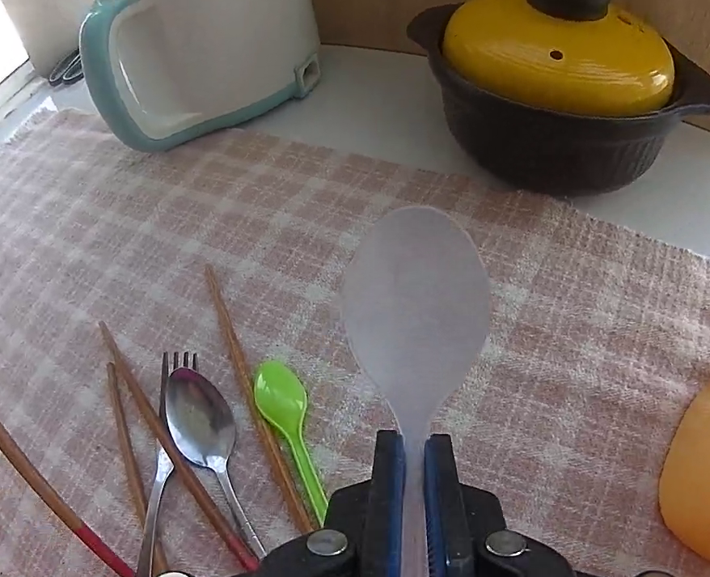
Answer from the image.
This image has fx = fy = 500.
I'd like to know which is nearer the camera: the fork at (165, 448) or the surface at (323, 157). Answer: fork at (165, 448)
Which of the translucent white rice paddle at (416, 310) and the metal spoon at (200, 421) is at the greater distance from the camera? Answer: metal spoon
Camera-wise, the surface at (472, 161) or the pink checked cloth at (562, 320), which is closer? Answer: pink checked cloth at (562, 320)
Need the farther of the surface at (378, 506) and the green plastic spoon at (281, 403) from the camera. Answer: green plastic spoon at (281, 403)
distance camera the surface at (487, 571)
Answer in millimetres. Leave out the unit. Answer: 71
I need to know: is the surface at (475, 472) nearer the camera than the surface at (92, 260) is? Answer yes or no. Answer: yes
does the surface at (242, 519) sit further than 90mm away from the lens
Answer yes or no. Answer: yes
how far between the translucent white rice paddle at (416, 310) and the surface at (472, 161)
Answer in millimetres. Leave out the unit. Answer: 220
